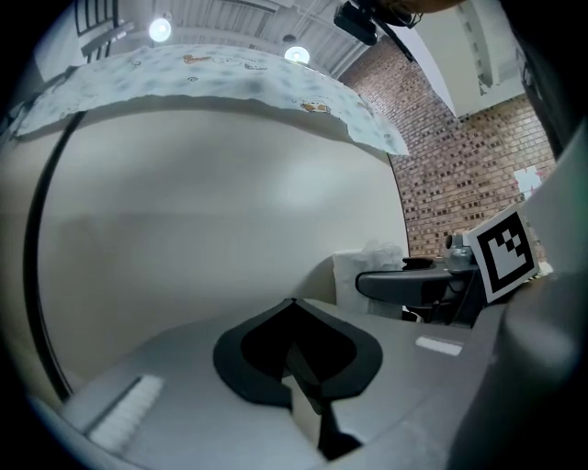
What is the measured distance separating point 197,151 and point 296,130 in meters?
0.186

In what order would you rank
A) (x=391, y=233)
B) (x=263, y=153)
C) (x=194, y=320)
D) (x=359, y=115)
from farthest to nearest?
1. (x=359, y=115)
2. (x=391, y=233)
3. (x=263, y=153)
4. (x=194, y=320)

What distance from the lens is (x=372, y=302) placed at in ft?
0.422

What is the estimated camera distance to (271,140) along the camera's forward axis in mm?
211

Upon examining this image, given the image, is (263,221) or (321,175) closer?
(263,221)

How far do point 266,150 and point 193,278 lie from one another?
0.215 m

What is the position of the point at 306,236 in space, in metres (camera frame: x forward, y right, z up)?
(0.207, 0.018, -0.004)

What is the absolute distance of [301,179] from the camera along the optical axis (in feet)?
0.728

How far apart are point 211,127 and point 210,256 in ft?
0.670

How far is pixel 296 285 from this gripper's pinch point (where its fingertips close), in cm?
8.0

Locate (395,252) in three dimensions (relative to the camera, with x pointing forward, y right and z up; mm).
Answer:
(140, 118, -22)

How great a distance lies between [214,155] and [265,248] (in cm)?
15.5

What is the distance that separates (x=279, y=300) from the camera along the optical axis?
17.4 cm

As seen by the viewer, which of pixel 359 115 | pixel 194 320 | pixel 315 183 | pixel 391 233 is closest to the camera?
pixel 194 320

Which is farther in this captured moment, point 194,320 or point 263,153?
point 263,153

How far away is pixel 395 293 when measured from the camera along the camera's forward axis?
104mm

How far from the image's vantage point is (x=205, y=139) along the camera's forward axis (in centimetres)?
16.6

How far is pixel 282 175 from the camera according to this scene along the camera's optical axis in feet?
0.684

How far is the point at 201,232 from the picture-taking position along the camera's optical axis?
0.495 feet

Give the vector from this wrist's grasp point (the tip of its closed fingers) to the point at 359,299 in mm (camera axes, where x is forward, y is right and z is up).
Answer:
(28, 65, -21)

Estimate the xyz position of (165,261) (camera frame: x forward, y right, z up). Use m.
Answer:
(0.128, -0.152, -0.033)

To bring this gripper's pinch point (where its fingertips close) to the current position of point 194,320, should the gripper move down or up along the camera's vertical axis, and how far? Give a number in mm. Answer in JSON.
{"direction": "down", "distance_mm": 53}

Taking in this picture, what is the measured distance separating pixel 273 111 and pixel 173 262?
31.1 centimetres

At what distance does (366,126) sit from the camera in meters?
0.341

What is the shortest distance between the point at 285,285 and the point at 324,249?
83 mm

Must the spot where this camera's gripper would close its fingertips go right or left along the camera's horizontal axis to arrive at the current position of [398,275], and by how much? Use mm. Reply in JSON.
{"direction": "right", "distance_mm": 85}

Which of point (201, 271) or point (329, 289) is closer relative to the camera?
point (201, 271)
